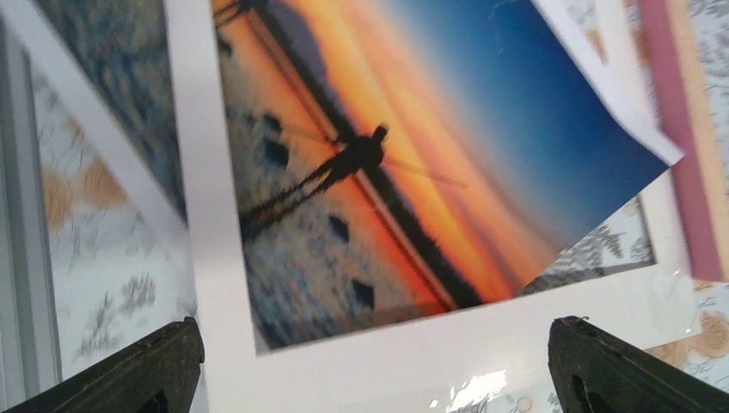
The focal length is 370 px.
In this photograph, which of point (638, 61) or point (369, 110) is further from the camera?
point (638, 61)

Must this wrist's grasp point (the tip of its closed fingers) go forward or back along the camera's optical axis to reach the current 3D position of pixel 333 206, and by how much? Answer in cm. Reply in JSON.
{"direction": "forward", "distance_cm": 12.8}

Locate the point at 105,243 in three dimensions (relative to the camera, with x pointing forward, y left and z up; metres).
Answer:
(0.206, 0.146, -0.021)

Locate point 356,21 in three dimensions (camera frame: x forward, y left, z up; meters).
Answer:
(0.237, 0.006, 0.118)

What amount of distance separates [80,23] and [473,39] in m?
0.240

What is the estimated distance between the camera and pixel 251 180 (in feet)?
0.718

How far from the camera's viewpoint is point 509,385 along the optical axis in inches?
8.85

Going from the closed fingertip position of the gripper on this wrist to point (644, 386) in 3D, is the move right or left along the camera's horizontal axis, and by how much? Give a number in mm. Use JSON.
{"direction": "right", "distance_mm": 45}

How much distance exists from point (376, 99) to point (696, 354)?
266 millimetres

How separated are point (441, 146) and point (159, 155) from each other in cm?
16.9

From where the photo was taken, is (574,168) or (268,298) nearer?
(268,298)

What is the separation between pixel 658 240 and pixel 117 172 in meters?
0.341

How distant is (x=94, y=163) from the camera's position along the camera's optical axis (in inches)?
8.26

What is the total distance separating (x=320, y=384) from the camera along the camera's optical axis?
21.2 cm

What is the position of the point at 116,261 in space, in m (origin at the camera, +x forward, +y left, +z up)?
(0.206, 0.139, -0.031)

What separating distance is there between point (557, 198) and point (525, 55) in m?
0.098

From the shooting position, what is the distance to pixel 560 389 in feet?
0.293

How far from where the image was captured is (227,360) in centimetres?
20.8

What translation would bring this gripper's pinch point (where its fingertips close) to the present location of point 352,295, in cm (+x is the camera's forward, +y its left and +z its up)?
(12.4, 1.0, -1.8)

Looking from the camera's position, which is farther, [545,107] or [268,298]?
[545,107]

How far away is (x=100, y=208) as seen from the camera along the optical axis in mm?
208

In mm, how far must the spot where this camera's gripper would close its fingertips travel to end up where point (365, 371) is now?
136

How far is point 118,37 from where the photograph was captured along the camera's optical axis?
218 millimetres

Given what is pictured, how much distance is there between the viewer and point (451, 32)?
243mm

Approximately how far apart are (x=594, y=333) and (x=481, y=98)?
0.628ft
